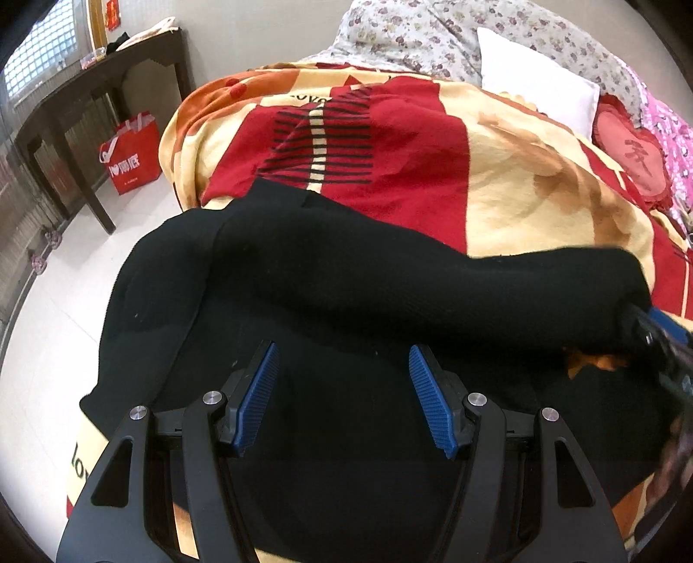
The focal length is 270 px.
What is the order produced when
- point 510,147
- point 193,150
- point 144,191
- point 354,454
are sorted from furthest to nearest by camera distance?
point 144,191 > point 193,150 > point 510,147 > point 354,454

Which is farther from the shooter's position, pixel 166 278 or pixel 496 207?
pixel 496 207

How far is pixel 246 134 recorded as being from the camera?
21.3 centimetres

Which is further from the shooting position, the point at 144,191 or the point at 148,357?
the point at 144,191

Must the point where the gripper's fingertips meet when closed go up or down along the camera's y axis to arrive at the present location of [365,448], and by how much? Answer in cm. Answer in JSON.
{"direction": "down", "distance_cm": 4.1}

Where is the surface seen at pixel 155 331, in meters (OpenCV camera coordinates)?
(-0.107, 0.027, 0.123)

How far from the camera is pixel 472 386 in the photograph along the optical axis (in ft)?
0.39

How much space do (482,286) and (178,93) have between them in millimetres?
1680

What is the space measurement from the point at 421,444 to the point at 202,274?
0.14 m

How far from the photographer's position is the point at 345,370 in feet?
0.42

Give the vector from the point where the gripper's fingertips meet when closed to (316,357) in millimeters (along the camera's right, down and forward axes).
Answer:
(-13, 2, 0)

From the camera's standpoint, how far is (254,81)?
12.28 inches

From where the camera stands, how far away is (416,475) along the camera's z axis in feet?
0.32

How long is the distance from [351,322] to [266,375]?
1.98 inches

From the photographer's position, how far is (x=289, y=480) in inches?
3.79

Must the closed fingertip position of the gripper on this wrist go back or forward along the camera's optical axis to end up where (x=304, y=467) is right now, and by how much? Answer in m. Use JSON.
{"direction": "back", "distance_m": 0.030}

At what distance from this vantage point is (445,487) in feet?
0.30

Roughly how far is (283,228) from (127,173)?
1.48 m

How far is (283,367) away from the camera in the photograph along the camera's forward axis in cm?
12.8

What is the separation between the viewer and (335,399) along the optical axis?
0.12 meters

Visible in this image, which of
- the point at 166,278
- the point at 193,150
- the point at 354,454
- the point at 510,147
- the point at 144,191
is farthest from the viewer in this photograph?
the point at 144,191

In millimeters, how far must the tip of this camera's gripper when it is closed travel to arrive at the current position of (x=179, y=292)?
97

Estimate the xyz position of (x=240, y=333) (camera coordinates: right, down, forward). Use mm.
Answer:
(-55, 27, 135)

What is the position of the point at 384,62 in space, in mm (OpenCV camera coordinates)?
(113, -614, 547)

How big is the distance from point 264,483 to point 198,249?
0.406 ft

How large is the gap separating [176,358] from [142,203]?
1.32 meters

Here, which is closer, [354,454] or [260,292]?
[354,454]
